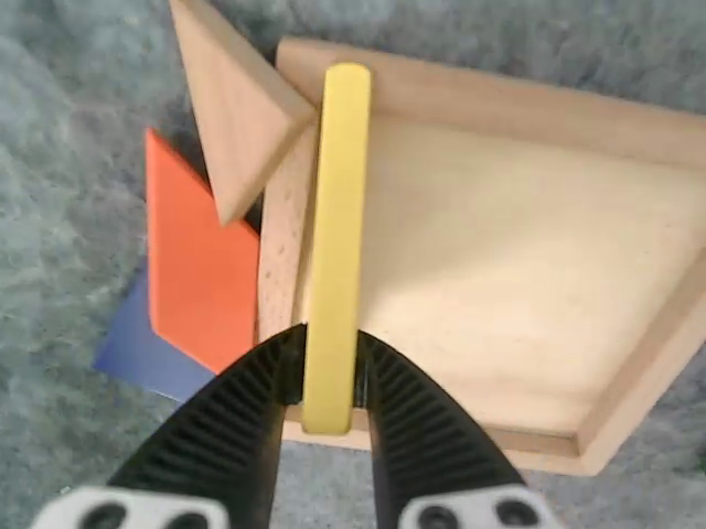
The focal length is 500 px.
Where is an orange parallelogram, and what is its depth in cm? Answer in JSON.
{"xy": [200, 266], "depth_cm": 12.6}
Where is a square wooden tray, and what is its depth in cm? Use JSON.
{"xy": [496, 99], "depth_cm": 10.3}
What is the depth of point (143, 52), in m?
0.109
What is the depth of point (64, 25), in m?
0.107
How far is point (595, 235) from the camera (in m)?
0.127
